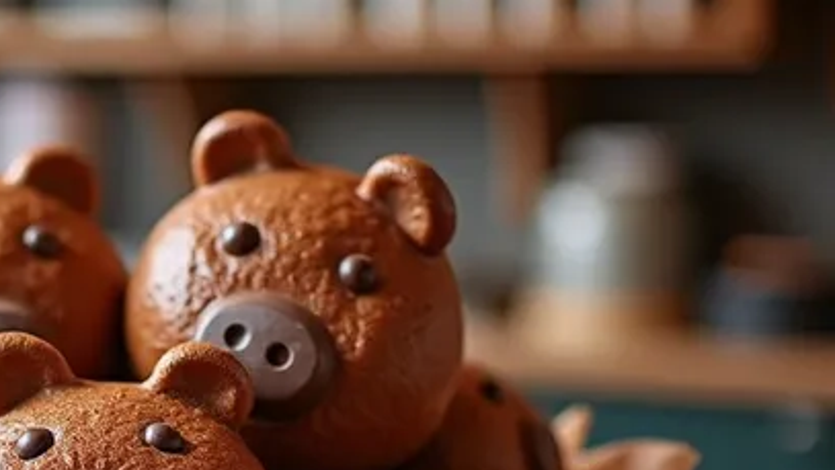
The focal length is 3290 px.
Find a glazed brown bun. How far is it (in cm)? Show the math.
Location: (310, 296)
Opposite edges: (195, 140), (421, 444)
Size in pixels = √((421 − 195)² + (444 − 140)²) = 379 px
Real size ≈ 10.8 cm
Depth = focal length × real size ÷ size in pixels = 3290 × 10.8 ÷ 379 = 93.8 cm
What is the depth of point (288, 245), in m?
0.932
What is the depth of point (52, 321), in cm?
96.7
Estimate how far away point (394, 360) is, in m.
0.929
